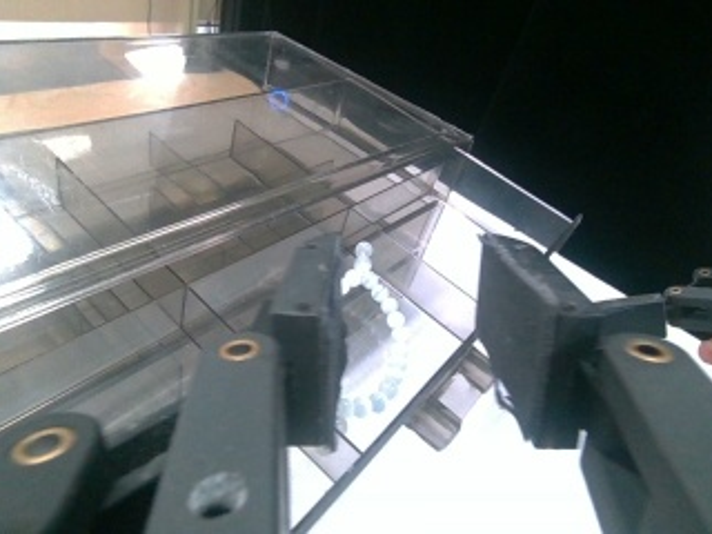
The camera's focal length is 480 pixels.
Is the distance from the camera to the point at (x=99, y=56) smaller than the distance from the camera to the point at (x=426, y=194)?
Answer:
yes
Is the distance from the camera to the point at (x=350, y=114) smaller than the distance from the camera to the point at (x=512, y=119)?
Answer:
yes
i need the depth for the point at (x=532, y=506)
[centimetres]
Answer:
roughly 21.1 cm
